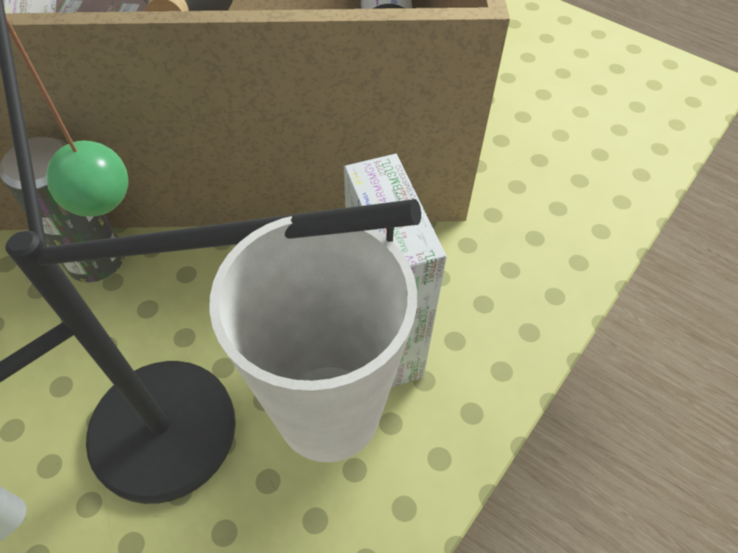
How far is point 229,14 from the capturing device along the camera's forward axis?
42.9 cm

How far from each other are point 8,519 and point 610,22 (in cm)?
80.5

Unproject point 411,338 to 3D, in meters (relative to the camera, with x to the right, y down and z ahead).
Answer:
(0.031, 0.044, 0.452)

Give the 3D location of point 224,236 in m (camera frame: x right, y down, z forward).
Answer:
(-0.054, -0.015, 0.235)

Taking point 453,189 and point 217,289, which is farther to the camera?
point 453,189

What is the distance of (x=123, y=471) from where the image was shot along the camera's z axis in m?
0.463

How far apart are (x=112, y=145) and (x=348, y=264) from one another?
0.360 metres

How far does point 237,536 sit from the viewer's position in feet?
1.485

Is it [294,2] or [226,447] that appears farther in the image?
[294,2]

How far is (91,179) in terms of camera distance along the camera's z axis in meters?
0.418

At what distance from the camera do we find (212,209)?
0.586m

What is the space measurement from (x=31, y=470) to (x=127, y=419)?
0.079 meters

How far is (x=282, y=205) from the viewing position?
1.919ft

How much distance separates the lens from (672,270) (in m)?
1.627

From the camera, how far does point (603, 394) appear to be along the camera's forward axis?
56.61 inches

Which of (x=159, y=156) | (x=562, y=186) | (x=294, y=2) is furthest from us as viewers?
(x=294, y=2)

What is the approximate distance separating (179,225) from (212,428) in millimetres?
214

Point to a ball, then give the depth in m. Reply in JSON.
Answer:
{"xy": [87, 178], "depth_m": 0.417}
